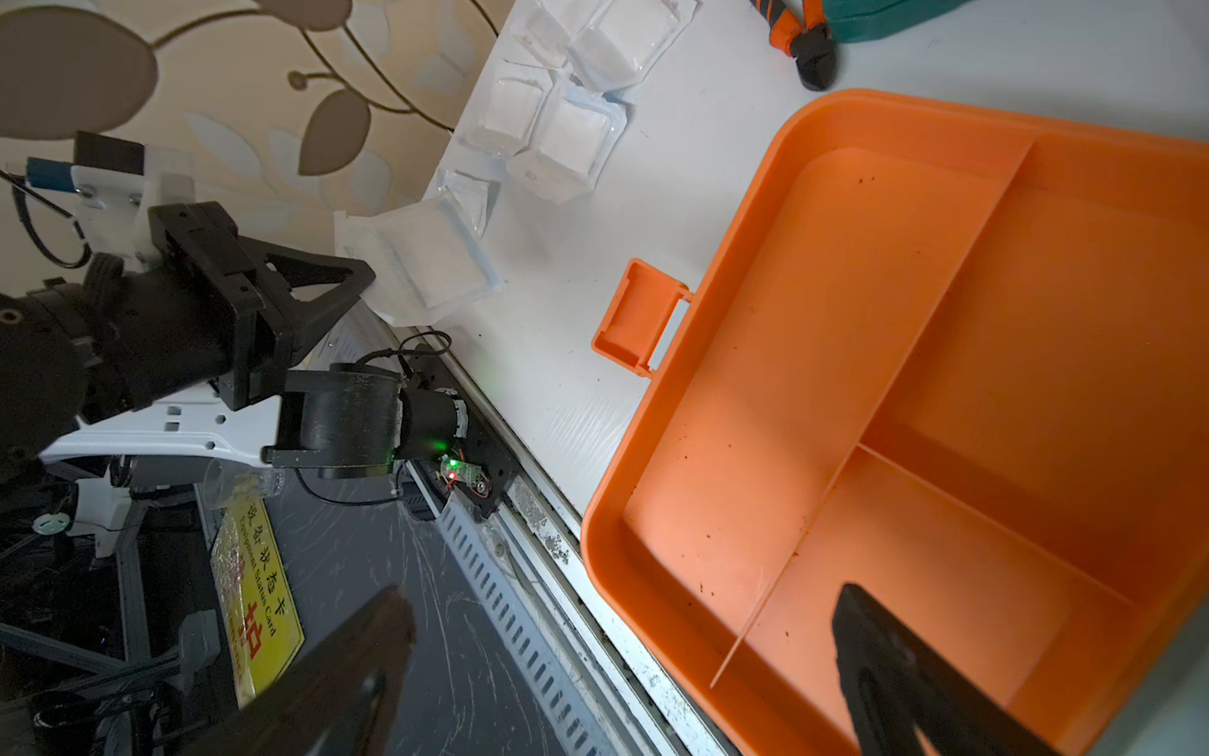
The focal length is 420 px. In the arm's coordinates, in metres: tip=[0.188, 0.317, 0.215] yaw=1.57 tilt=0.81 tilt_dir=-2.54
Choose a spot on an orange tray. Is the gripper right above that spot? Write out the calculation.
Orange tray: at (921, 418)
Where the gripper would land: (729, 544)
Offset right in the image ≈ 0.066 m
Offset up in the image ≈ 0.044 m
Image right, in the arm's axes = (cos(yaw), sin(yaw)) = (cos(1.57), sin(1.57)) = (0.001, 1.000)
Image up, in the arm's axes = (-sin(yaw), cos(yaw)) = (-1.000, 0.001)
Move = offset right * image right + offset up * image up = 0.066 * (0.001, 1.000) + 0.044 * (-1.000, 0.001) = (-0.044, 0.066) m
Target = tip + move = (0.188, 0.317) + (-0.044, 0.066) = (0.144, 0.383) m
Length of the move = sqrt((-0.044)^2 + 0.066^2) = 0.079 m
Lined up (within 0.02 m)? 0.079 >= 0.02, so no
